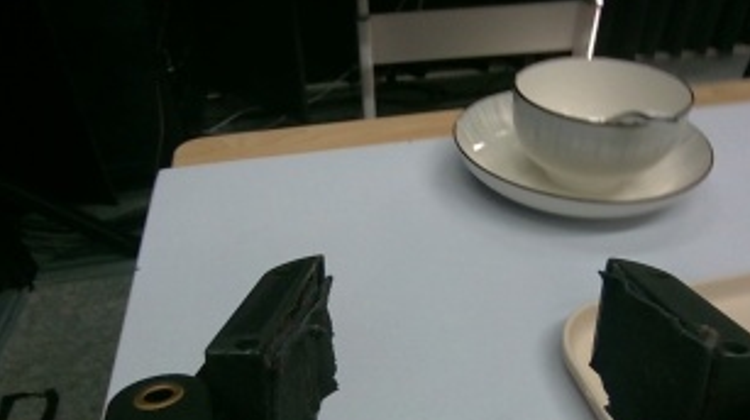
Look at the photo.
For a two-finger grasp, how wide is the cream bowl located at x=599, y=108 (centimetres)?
About 9.9 cm.

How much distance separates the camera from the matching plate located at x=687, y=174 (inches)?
About 13.9 in.

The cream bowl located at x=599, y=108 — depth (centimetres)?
About 39.3 cm.

